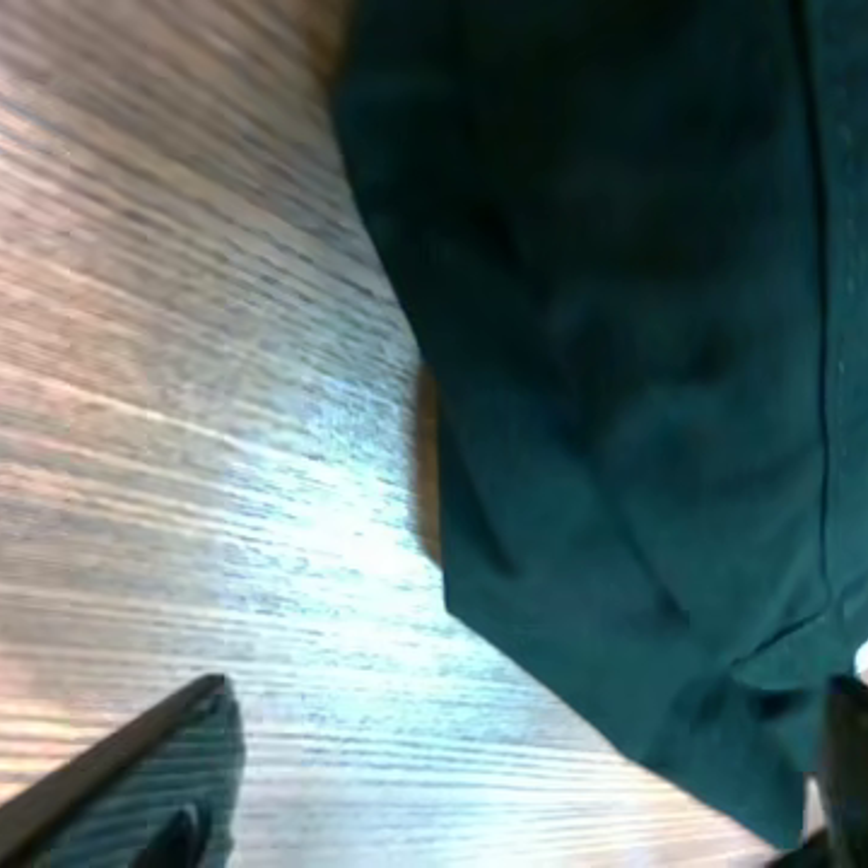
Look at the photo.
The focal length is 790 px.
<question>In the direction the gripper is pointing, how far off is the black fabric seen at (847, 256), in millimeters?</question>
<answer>47 mm</answer>
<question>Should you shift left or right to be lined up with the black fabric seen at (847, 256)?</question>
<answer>right</answer>
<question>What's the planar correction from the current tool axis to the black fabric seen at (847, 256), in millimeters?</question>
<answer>48 mm right and 45 mm up</answer>
